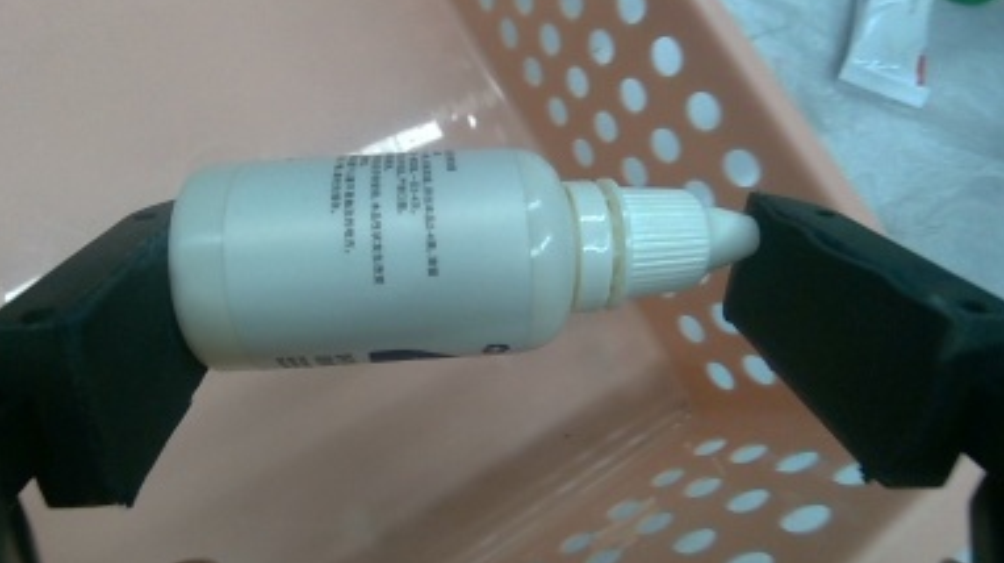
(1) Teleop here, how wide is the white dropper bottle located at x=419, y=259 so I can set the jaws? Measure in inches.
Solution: 1.1 in
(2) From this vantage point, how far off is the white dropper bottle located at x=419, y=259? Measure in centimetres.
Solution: 6.8 cm
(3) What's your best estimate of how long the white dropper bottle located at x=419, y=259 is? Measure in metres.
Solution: 0.077 m
